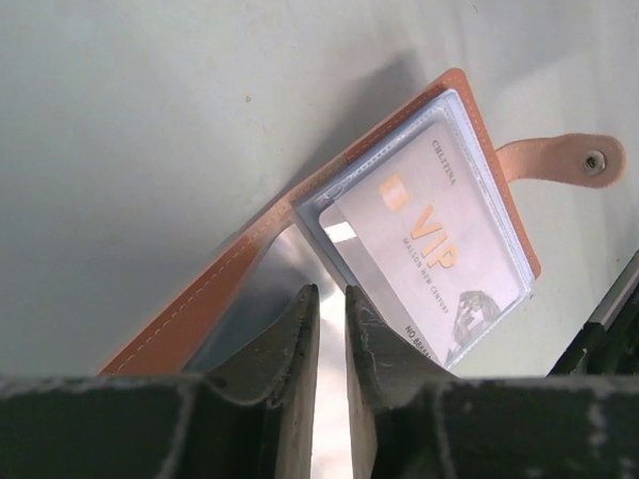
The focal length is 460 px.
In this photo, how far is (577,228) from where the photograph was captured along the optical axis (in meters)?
0.28

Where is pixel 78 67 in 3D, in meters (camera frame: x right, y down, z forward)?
(-0.057, -0.041, 0.110)

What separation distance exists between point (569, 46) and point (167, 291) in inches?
10.75

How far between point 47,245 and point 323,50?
104 millimetres

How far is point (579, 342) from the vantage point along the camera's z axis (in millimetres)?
299

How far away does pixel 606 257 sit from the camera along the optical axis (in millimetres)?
317

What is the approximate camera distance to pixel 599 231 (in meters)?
0.31

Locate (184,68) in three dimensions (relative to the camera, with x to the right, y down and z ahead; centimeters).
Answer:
(-3.7, -4.7, 12.6)

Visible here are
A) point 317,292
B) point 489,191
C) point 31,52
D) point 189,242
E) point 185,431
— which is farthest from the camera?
point 489,191

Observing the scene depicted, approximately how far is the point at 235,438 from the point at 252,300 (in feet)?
0.31

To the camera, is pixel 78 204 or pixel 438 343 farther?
pixel 438 343

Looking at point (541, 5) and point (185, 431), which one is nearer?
point (185, 431)

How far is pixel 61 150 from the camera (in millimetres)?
109

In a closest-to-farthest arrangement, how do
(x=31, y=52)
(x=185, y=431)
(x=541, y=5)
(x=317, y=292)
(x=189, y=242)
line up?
(x=185, y=431)
(x=31, y=52)
(x=189, y=242)
(x=317, y=292)
(x=541, y=5)

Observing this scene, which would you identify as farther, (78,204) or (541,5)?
(541,5)

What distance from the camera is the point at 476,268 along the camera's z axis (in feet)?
0.57

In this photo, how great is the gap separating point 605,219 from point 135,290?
31.8 centimetres

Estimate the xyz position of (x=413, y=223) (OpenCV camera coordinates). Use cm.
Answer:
(3.2, -0.5, 15.6)

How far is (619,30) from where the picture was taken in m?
0.32

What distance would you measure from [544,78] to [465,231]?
142mm

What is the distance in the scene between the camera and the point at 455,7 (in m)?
0.20

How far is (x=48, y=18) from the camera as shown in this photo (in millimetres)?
106

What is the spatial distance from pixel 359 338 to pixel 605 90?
0.31 m
